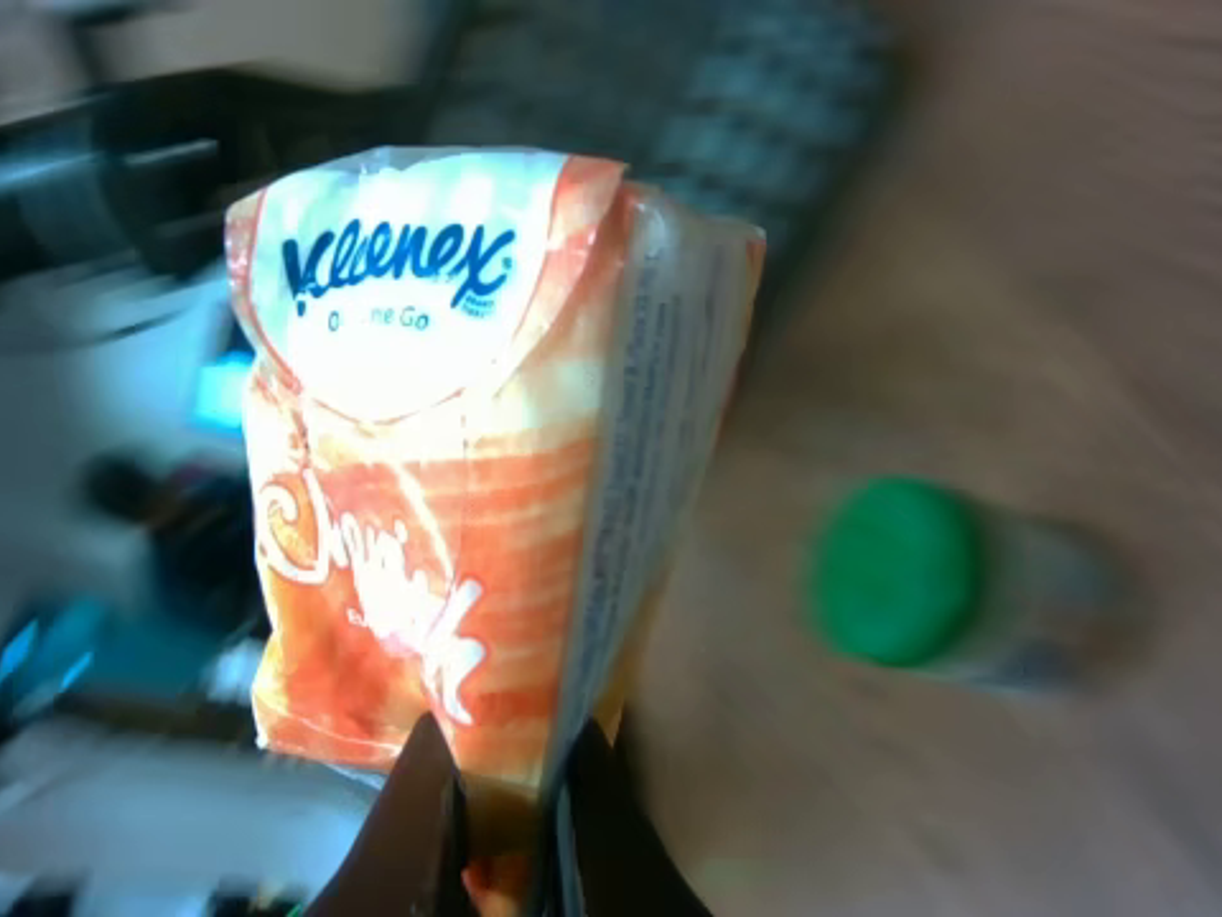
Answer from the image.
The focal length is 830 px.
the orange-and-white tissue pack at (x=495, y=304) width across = 5.1 centimeters
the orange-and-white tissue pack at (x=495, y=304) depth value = 7.5 centimeters
